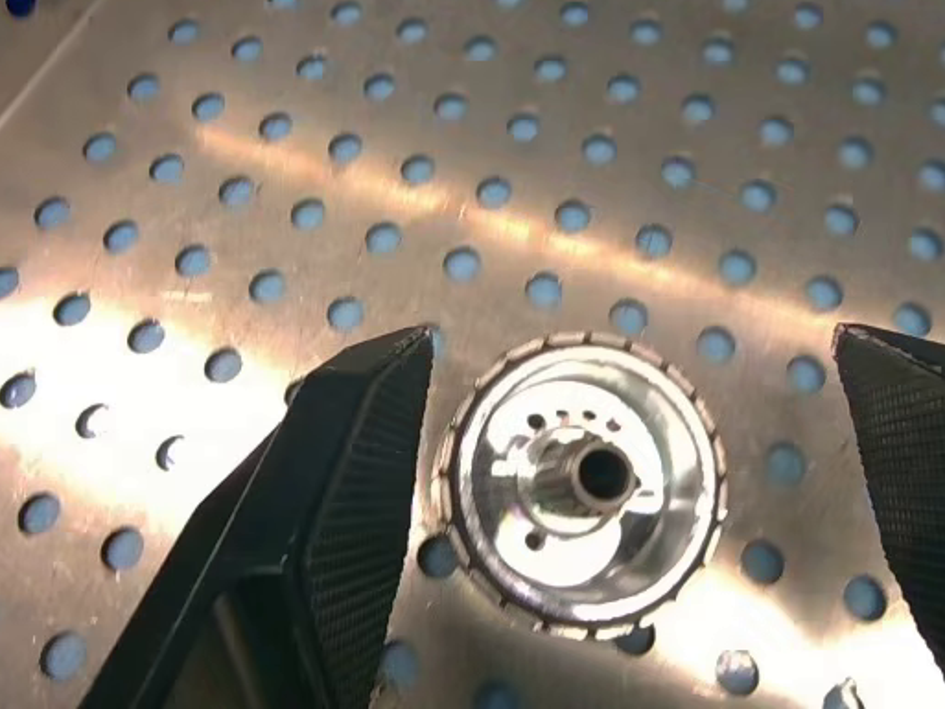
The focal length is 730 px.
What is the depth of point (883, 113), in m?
0.15
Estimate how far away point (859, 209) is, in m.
0.14
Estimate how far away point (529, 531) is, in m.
0.11
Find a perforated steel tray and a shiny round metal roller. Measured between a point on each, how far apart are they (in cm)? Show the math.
Perforated steel tray: pixel (706, 102), depth ≈ 15.1 cm
Shiny round metal roller: pixel (586, 481), depth ≈ 11.3 cm
Difference across the image ≈ 7.3 cm
Depth difference = 15.1 − 11.3 = 3.8 cm
Distance = √(difference across the image² + depth difference²) = √(7.3² + 3.8²) = 8.2 cm
